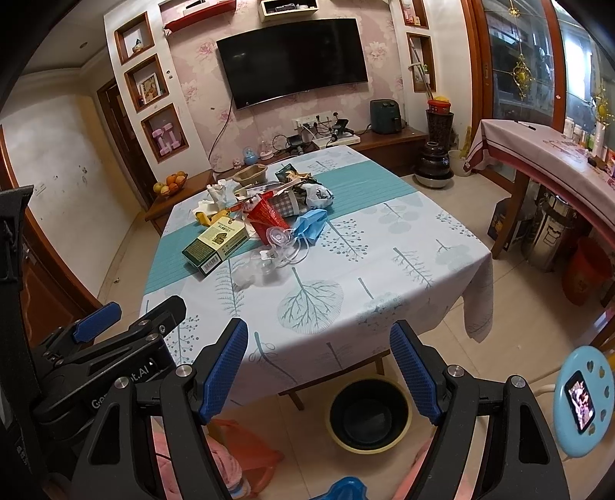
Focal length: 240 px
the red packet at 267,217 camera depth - 43 centimeters.
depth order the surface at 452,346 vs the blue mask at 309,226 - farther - The surface at 452,346.
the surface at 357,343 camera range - 37 centimeters.
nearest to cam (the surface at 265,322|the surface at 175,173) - The surface at 265,322.
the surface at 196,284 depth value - 43 centimeters.
